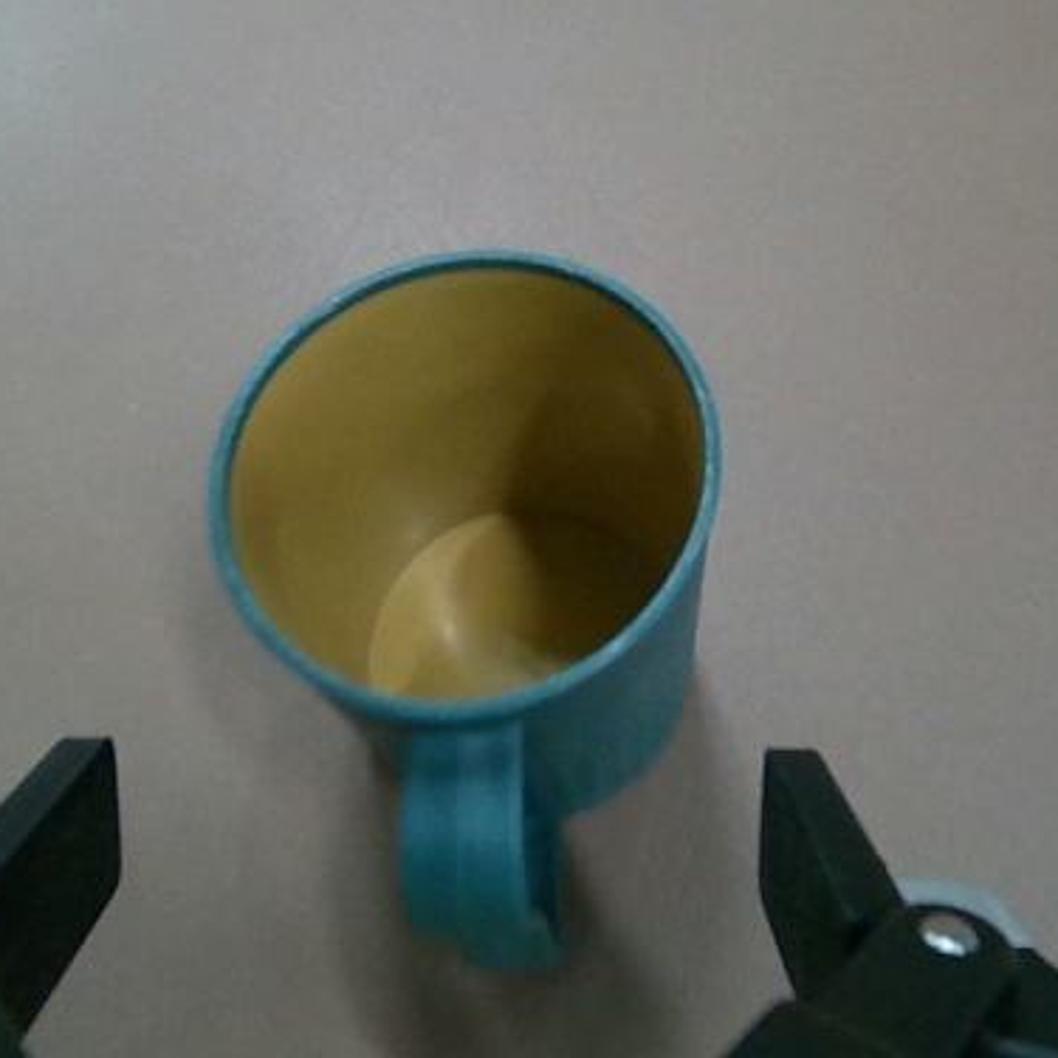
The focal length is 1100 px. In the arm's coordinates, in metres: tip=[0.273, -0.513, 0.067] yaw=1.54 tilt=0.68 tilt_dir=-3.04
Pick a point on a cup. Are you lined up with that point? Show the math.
Cup: pixel (461, 500)
Spot straight below the gripper: (442, 806)
Error right in the picture ≈ -0.009 m
Error up in the picture ≈ 0.085 m
Picture right, in the arm's axes = (cos(yaw), sin(yaw)) = (cos(1.54), sin(1.54)) = (0.031, 1.000)
Picture up, in the arm's axes = (-sin(yaw), cos(yaw)) = (-1.000, 0.031)
Move = error right * picture right + error up * picture up = -0.009 * (0.031, 1.000) + 0.085 * (-1.000, 0.031) = (-0.085, -0.006) m
New position = tip + move = (0.273, -0.513) + (-0.085, -0.006) = (0.188, -0.519) m
Length of the move = sqrt((-0.085)^2 + (-0.006)^2) = 0.085 m
Lined up (within 0.02 m)? 0.085 >= 0.02, so no
